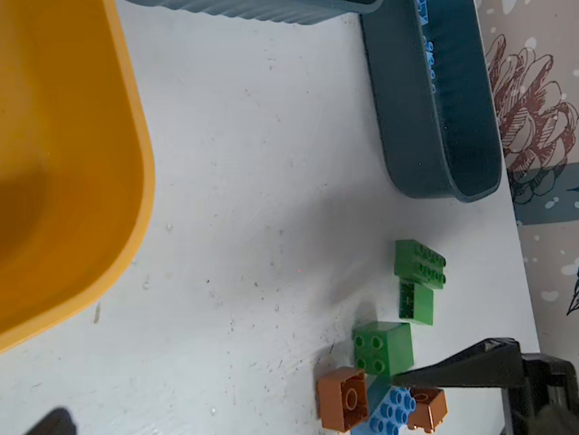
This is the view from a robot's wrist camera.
Please determine how far apart the blue brick at (392,403) and the green lego at (383,339) are.
=> 5.2 centimetres.
Give the depth of the blue brick at (392,403) relative to the camera.
=> 37.3 centimetres.
What gripper opening do I need for the green lego at (383,339)?
=> 4.7 centimetres.
checking depth order, the green brick at (420,267) or the green lego at (383,339) nearer the camera?
=> The green lego.
